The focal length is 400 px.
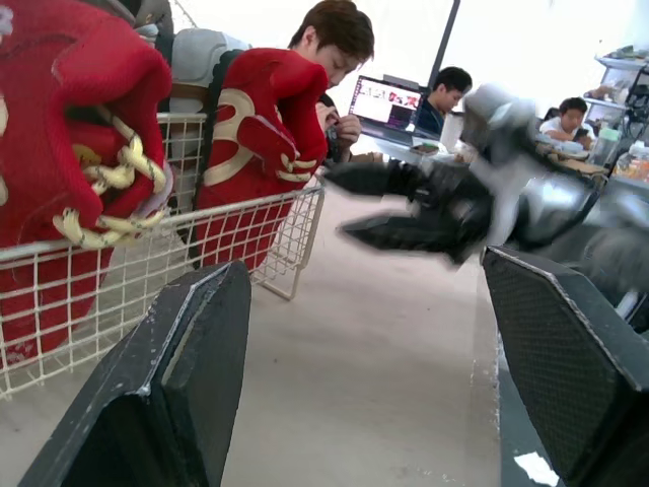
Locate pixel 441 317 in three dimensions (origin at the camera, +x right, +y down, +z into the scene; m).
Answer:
(0.118, 0.077, 0.409)

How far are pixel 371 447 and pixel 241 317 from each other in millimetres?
197

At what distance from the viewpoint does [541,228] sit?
284mm

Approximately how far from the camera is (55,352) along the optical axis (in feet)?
0.776

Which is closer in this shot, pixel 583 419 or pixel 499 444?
pixel 583 419

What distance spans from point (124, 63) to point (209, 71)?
149 mm

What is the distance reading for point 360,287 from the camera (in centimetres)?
42.9

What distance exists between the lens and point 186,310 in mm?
68

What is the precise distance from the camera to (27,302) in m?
0.196

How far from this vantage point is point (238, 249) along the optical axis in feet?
1.055

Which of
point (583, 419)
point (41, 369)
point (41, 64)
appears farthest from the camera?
point (41, 369)

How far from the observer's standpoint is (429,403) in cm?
29.2

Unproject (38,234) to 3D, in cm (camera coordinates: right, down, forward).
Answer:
(-12.8, -0.3, 17.5)

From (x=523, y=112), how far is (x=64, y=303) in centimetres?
28.4

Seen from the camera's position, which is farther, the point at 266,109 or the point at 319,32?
the point at 319,32

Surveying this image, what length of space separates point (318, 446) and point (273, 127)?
206mm

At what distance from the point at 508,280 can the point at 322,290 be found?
322 millimetres

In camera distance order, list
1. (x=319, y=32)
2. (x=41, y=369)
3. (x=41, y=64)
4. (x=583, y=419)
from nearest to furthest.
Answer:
(x=583, y=419)
(x=41, y=64)
(x=41, y=369)
(x=319, y=32)

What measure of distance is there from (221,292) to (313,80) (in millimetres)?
233

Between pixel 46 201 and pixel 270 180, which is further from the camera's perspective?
pixel 270 180

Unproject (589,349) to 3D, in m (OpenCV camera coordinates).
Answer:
(0.041, 0.017, 0.062)

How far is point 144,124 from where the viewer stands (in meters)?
0.175

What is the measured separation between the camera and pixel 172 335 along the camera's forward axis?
6.3 cm
